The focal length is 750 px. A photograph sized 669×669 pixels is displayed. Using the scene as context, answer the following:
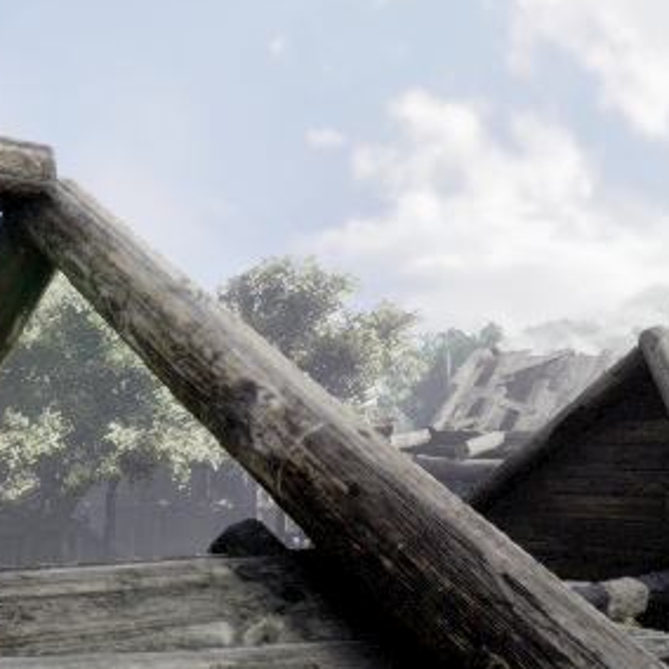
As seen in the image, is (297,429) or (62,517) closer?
(297,429)

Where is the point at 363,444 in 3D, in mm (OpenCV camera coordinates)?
(83, 360, 2546)

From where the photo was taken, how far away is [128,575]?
83.3 inches

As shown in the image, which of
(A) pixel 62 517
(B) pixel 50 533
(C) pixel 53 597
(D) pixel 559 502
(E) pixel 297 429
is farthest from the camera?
(B) pixel 50 533

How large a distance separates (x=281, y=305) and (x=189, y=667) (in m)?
27.2

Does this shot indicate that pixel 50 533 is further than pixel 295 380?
Yes

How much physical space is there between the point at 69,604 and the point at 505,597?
44.5 inches

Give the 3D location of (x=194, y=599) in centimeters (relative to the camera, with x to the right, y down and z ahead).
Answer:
(-41, 74, 214)

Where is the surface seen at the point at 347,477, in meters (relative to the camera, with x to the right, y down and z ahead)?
(0.03, 0.45, 2.44)

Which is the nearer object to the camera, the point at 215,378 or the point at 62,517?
the point at 215,378

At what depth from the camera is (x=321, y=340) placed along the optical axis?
2635cm

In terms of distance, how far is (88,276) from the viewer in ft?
11.9

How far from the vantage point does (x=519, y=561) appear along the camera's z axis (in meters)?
2.19

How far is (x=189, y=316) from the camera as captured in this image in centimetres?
318

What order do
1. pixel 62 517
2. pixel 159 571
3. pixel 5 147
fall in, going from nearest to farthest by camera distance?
pixel 159 571
pixel 5 147
pixel 62 517

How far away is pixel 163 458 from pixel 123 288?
1862 cm

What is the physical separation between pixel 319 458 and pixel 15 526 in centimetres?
2803

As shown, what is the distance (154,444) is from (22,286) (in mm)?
16660

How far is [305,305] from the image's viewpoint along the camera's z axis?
29085 millimetres

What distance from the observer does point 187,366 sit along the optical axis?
301cm

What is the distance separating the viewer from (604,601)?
27.8 feet

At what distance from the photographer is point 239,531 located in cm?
273

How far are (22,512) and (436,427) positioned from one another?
12.9 m
